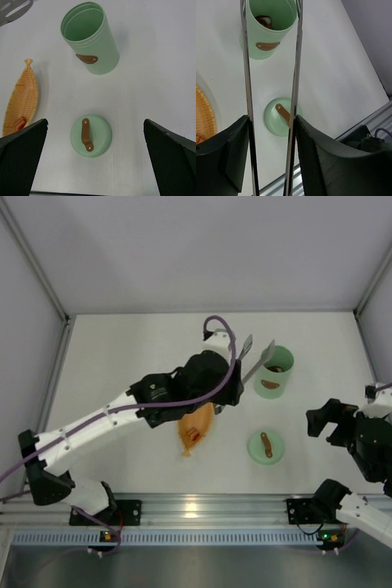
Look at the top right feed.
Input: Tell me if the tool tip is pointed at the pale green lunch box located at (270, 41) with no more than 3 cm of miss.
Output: nope
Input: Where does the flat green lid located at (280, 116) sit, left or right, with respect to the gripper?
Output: Easy: right.
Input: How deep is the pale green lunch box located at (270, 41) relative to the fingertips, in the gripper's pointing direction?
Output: 23.7 cm ahead.
